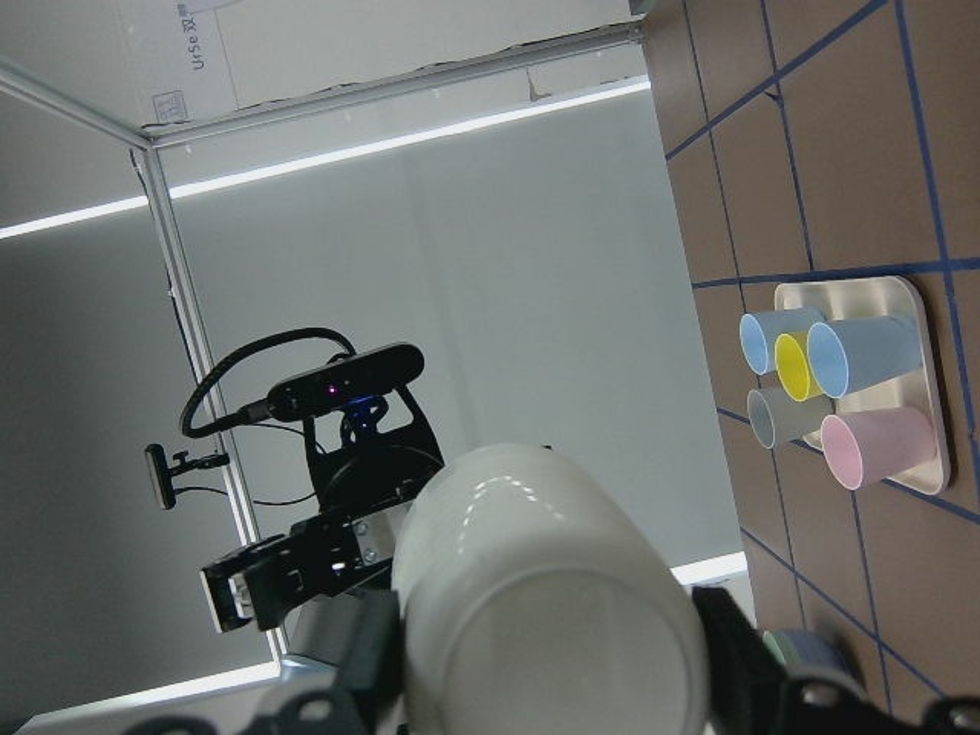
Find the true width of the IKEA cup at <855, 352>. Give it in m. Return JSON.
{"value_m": 0.06}
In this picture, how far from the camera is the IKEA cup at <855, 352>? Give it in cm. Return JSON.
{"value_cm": 66}
